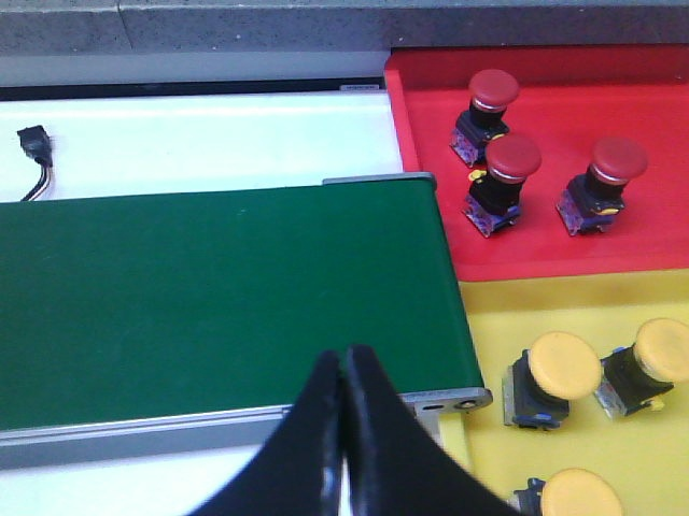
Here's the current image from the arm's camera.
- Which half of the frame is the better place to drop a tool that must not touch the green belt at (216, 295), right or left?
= right
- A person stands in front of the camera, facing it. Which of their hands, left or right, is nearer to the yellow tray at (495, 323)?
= left
